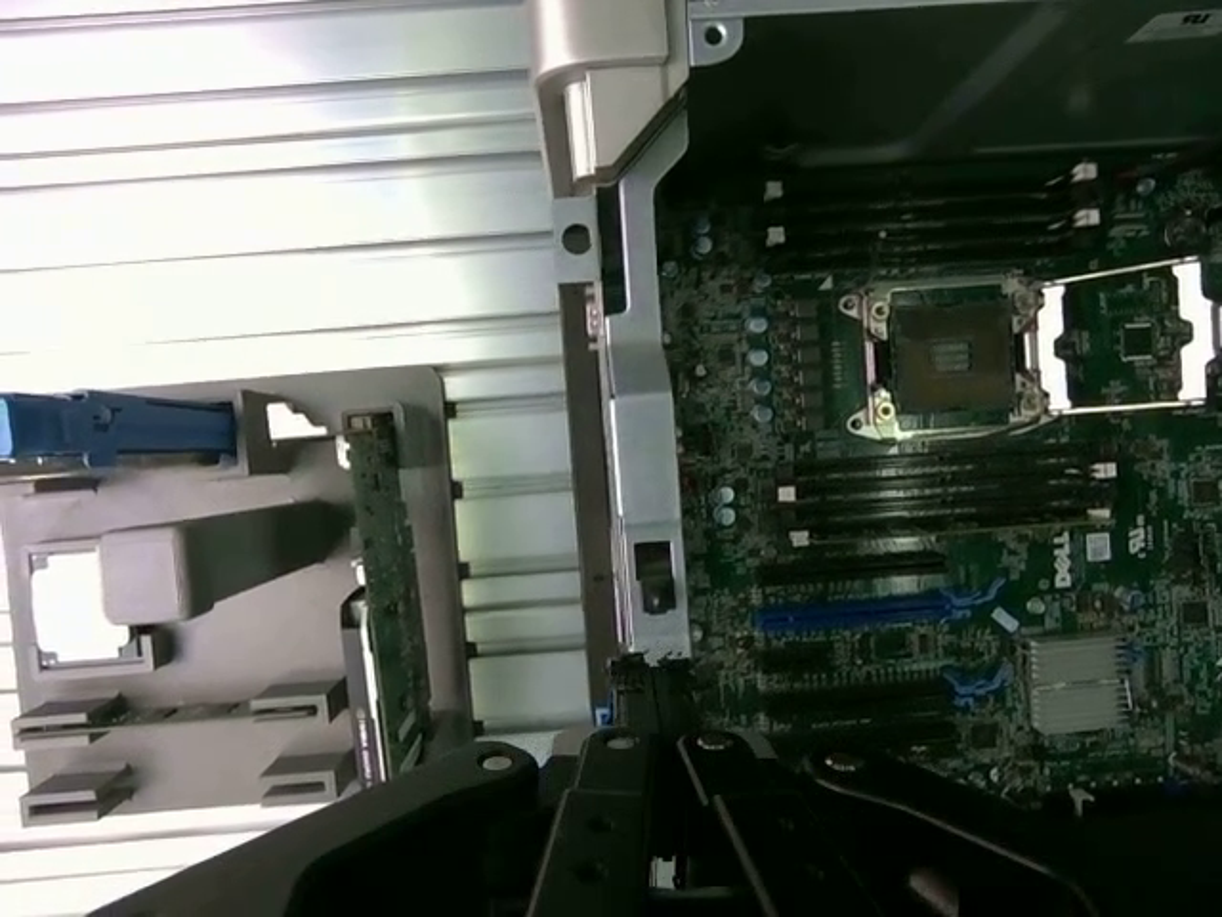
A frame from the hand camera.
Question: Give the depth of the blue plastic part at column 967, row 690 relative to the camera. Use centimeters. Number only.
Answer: 34.4

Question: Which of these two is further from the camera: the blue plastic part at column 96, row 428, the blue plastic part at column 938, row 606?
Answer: blue plastic part at column 938, row 606

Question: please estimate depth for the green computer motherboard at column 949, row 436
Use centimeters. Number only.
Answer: 35.3

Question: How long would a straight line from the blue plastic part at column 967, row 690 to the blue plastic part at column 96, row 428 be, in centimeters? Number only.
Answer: 36.4

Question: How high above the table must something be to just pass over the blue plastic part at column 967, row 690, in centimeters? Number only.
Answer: 2.6

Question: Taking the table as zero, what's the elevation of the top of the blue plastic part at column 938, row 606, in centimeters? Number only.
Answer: 2.6

